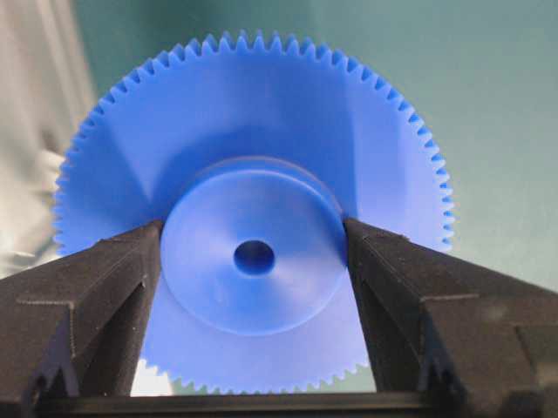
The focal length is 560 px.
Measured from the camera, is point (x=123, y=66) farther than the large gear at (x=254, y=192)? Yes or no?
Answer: Yes.
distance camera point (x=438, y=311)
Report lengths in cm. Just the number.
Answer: 9.5
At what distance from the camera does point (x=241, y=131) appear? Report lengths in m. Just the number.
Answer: 0.165
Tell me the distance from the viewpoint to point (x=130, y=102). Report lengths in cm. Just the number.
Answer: 16.1
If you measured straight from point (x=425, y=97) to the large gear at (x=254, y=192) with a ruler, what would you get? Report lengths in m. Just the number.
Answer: 0.134
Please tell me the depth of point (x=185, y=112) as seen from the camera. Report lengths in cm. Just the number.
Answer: 16.3
